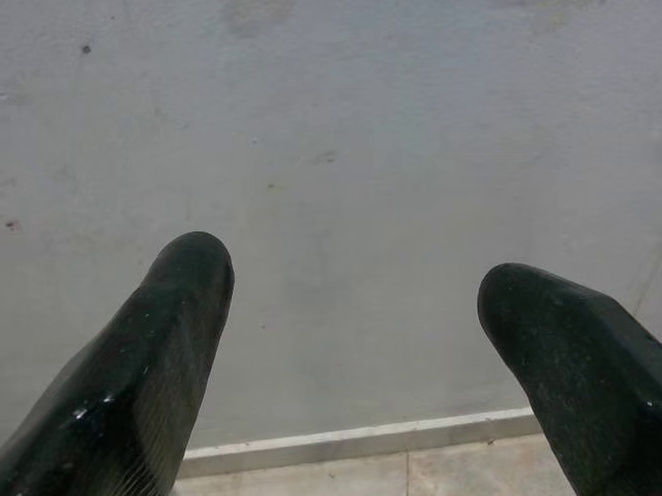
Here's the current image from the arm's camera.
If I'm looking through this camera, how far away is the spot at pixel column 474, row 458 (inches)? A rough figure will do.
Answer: 34 inches
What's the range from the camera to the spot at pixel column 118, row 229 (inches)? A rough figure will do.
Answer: 21 inches
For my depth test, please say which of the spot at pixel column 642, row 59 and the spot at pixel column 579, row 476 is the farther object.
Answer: the spot at pixel column 642, row 59
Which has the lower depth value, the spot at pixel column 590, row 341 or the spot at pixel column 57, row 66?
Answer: the spot at pixel column 590, row 341
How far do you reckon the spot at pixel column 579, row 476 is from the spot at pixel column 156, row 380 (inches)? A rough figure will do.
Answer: 3 inches
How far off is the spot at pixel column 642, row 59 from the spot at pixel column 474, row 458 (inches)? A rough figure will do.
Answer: 30 inches
